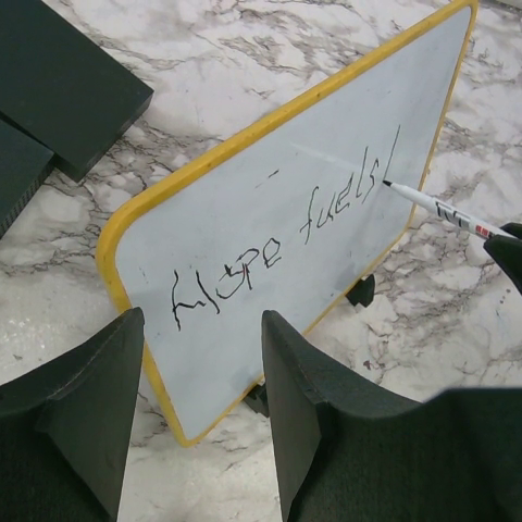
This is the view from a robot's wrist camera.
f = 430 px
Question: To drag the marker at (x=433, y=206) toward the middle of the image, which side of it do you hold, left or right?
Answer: Left

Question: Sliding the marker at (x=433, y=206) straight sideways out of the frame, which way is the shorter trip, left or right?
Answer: Right

